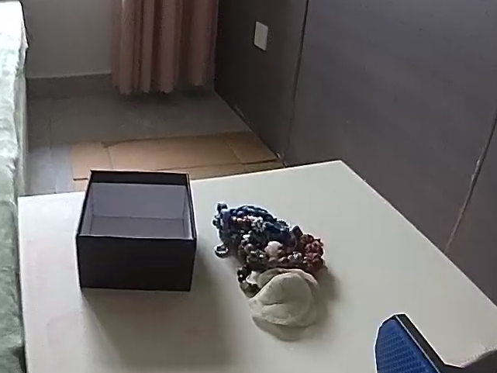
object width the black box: 11 centimeters
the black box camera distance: 43 centimeters
